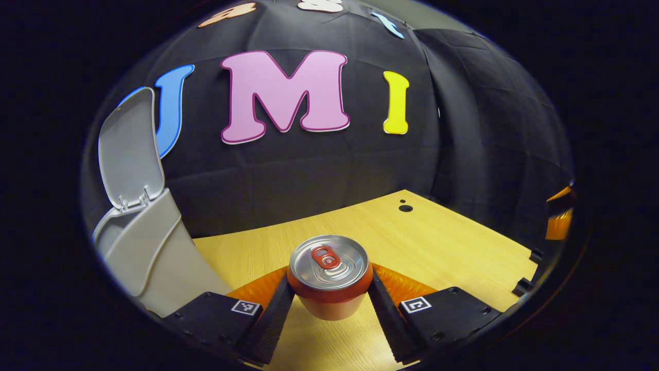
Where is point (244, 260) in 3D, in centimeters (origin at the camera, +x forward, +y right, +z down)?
(37.6, -23.7, 22.4)

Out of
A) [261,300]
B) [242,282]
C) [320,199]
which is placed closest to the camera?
[261,300]

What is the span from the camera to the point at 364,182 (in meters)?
0.614

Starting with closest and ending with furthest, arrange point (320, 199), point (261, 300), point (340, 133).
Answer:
point (261, 300) < point (340, 133) < point (320, 199)

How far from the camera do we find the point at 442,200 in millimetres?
743

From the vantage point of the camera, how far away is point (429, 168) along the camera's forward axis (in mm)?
730

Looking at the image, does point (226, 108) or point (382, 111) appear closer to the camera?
point (226, 108)

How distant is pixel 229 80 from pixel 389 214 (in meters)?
0.689

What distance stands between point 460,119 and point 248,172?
2.978ft

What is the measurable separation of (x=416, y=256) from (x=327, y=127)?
470mm

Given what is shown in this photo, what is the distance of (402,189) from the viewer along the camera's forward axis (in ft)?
2.417

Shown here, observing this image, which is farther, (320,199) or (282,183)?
(320,199)

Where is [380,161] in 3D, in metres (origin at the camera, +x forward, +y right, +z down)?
(0.594, 0.194, -0.124)

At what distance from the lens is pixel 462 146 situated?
0.565 metres

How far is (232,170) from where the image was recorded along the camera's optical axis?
0.392 metres

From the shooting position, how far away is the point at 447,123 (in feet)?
1.945

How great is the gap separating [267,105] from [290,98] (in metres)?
0.064

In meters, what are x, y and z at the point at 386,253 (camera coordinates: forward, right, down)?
(0.382, 0.148, 0.186)

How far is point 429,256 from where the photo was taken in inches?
13.29

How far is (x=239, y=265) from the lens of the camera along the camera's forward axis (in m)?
0.357

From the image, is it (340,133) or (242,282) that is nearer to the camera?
(242,282)

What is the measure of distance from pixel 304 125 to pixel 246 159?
0.616 feet

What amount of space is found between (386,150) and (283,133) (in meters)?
0.380
